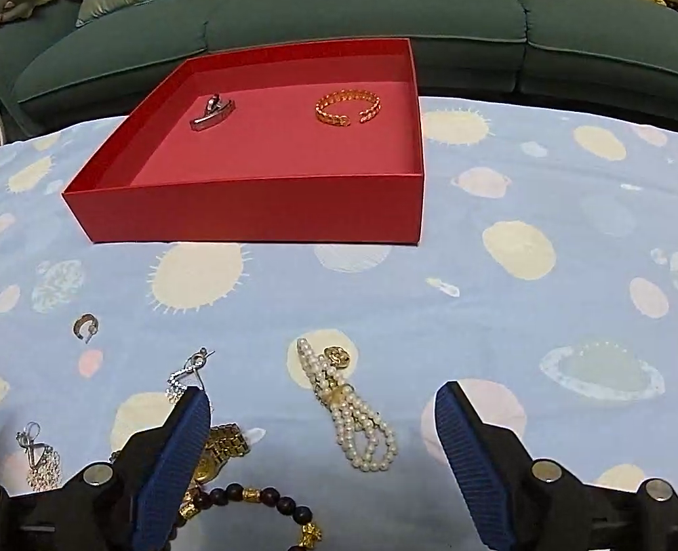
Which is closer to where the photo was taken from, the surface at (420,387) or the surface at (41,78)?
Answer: the surface at (420,387)
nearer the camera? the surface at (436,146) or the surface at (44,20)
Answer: the surface at (436,146)
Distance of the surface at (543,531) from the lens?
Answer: approximately 0.057 meters
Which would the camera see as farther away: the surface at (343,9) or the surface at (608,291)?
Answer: the surface at (343,9)
